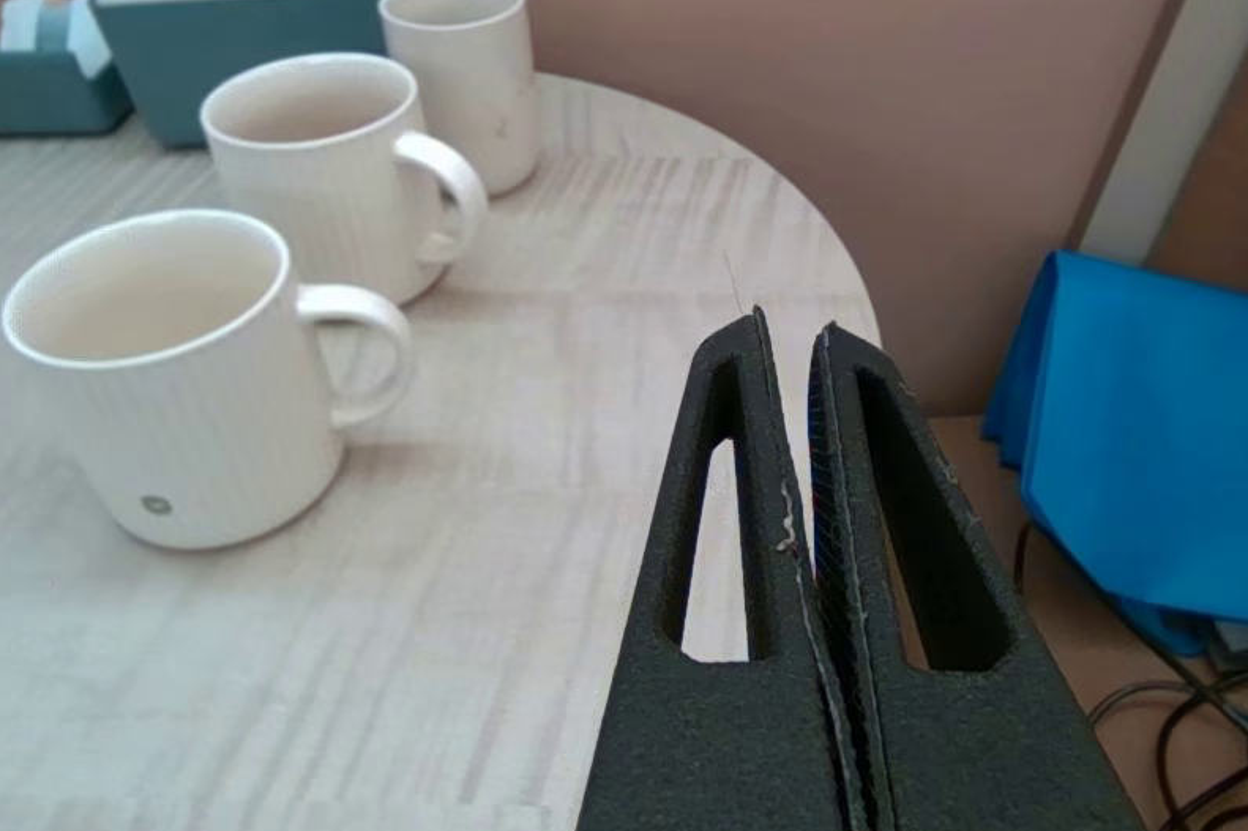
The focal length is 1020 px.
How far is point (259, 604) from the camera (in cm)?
35.2
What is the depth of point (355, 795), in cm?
29.8
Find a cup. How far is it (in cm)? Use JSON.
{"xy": [483, 117], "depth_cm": 52.9}
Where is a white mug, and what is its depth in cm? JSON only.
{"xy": [160, 314], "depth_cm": 37.6}
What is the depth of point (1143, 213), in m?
0.755
